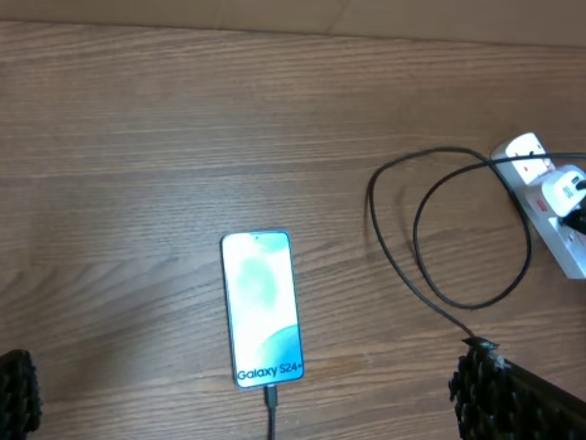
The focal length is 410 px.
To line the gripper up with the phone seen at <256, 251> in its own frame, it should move 2.4 cm to the right and 14.3 cm down.
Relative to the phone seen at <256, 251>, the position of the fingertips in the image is lower.
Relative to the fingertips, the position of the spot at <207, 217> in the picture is higher.
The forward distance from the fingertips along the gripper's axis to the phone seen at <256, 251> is 31.0 cm.
